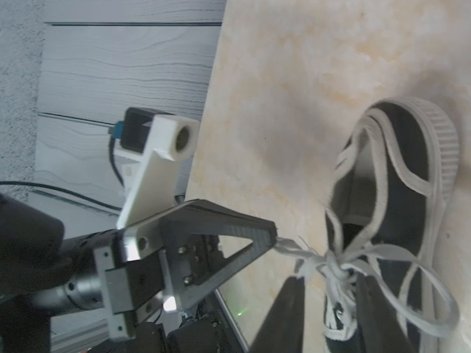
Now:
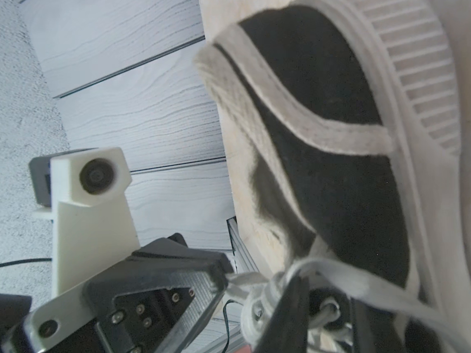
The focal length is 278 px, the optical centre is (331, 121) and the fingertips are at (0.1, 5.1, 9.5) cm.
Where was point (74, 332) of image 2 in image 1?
[159, 253]
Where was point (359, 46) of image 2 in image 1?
[429, 143]
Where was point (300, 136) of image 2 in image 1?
[400, 176]
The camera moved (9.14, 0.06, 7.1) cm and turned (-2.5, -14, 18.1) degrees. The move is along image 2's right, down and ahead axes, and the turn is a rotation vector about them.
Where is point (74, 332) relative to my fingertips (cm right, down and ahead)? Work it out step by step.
In image 1: (159, 253)
Lens distortion: small
Corrected for the turn = (159, 253) rotated by (2.5, 14, -18.1) degrees = (284, 259)
Parallax in x = 284 - 74 = 210 px
Pixels from centre = 284 - 331 = -47 px
Depth = (focal length · move right - pixels from centre · move ahead) / parallax = (278 · 9.14 - (-47) · 7.1) / 210 = (2540.92 - (-333.7)) / 210 = 2874.62 / 210 = 13.7 cm
Right of the camera ≈ -12.7 cm
Down from the camera ≈ 9.7 cm
From the fingertips = (right, down, depth) - fingertips = (-12.7, 9.7, 13.7) - (0.1, 5.1, 9.5) = (-12.8, 4.6, 4.2) cm
Between the fingers? no
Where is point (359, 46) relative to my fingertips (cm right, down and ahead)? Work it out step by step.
In image 1: (429, 143)
Lens distortion: small
Corrected for the turn = (429, 143) rotated by (2.5, 14, -18.1) degrees = (514, 86)
Parallax in x = 514 - 359 = 155 px
Pixels from centre = 514 - 331 = 183 px
Depth = (focal length · move right - pixels from centre · move ahead) / parallax = (278 · 9.14 - 183 · 7.1) / 155 = (2540.92 - 1299.3) / 155 = 1241.62 / 155 = 8.0 cm
Right of the camera ≈ 0.8 cm
Down from the camera ≈ -2.0 cm
From the fingertips = (right, down, depth) - fingertips = (0.8, -2.0, 8.0) - (0.1, 5.1, 9.5) = (0.7, -7.1, -1.5) cm
Between the fingers? no
